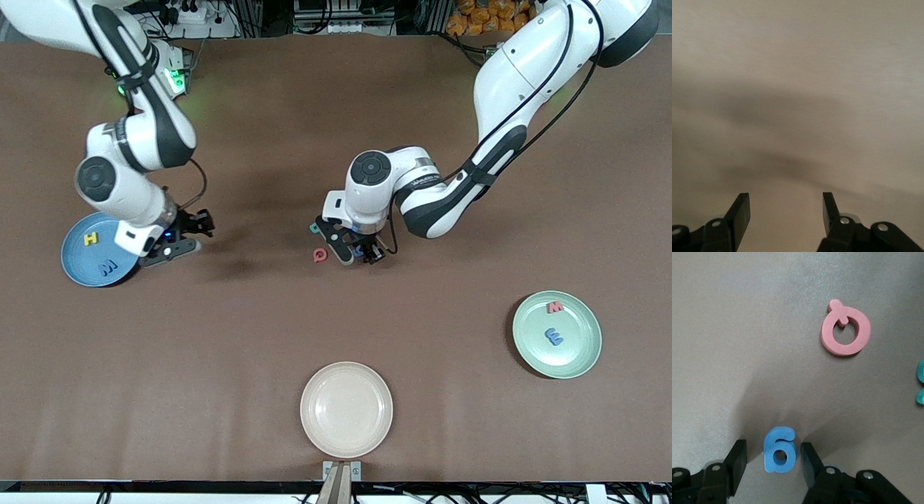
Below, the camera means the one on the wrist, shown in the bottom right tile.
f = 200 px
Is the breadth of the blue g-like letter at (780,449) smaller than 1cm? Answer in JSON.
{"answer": false}

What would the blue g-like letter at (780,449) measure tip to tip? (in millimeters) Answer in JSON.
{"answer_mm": 34}

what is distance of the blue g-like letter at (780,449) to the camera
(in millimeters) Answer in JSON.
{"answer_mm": 147}

